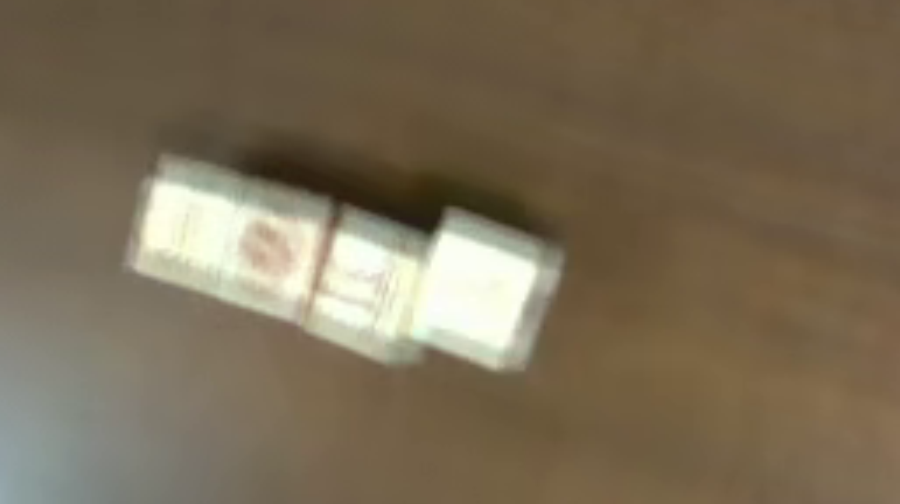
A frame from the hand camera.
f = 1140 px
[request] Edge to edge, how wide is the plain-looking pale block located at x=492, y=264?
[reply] It measures about 3.5 centimetres.
